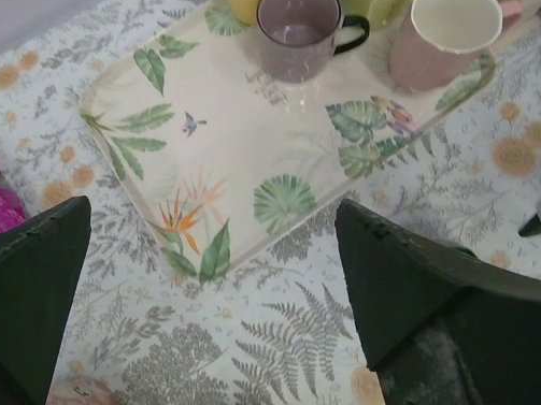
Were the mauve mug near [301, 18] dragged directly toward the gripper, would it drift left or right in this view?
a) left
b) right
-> a
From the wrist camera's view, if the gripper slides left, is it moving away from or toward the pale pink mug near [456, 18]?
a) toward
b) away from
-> b
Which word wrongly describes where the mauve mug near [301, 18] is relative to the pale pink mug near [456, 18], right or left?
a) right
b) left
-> a
